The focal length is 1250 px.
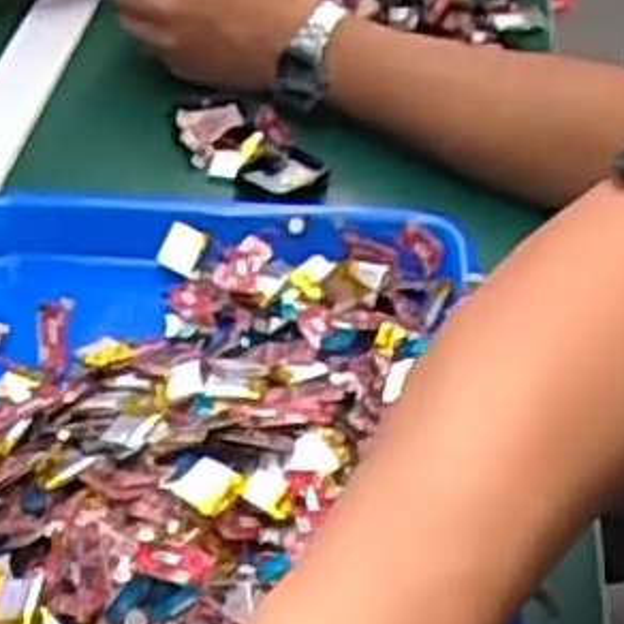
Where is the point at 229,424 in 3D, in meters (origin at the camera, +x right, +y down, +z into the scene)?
(-0.031, 0.042, 0.462)

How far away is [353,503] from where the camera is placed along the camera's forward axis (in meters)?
0.333

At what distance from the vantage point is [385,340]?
0.541 m

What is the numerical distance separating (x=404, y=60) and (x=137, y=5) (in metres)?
0.157

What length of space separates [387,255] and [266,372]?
0.332 feet

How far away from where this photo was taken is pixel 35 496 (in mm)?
448

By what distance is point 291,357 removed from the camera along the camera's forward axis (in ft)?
1.720

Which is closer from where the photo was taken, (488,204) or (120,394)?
(120,394)

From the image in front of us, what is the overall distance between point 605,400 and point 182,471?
16.4 centimetres

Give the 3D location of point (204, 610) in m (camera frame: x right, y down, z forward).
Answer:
(-0.033, 0.091, 0.375)

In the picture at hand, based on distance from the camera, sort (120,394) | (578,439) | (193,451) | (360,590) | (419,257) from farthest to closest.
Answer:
(419,257), (120,394), (193,451), (578,439), (360,590)

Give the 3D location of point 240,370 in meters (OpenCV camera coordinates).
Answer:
(-0.029, 0.024, 0.509)

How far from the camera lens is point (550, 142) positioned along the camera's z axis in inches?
25.64

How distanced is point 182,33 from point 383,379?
0.917 feet

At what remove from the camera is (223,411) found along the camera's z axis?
47.7 cm

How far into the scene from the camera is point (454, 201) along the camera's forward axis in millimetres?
657

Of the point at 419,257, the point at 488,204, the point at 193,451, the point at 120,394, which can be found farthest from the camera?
the point at 488,204

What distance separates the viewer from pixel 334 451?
45.8cm

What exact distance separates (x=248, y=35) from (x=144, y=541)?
1.163ft

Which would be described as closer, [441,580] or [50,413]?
[441,580]

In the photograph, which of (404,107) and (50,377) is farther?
(404,107)

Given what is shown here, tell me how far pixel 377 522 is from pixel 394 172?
0.372 m

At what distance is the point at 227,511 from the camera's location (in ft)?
1.394
